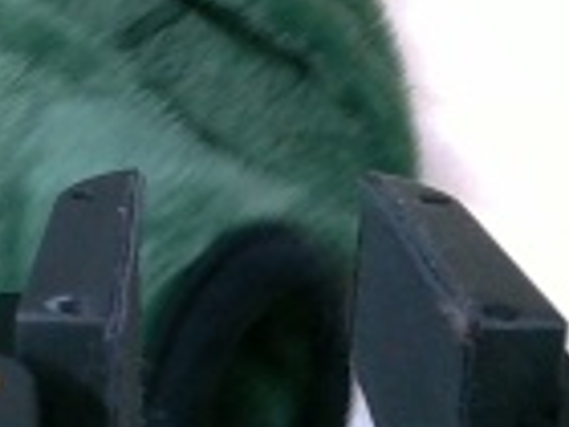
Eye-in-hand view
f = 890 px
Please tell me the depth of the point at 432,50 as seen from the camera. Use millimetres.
208 millimetres.
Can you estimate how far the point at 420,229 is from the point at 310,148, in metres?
0.076 metres.
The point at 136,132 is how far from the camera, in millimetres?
129 millimetres.
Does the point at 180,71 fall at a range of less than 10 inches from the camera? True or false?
True.
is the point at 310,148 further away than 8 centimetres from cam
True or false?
True.
